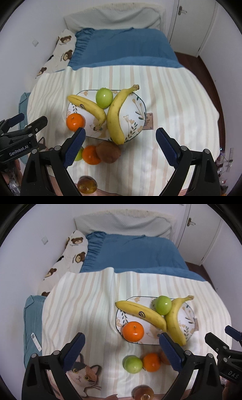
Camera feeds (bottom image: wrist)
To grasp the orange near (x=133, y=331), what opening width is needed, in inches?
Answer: 2.4 inches.
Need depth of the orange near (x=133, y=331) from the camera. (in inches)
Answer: 9.3 inches.
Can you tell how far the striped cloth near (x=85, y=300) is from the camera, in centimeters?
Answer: 30.8 centimeters.
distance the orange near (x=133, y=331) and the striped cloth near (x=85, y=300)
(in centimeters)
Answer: 19.4 centimeters.
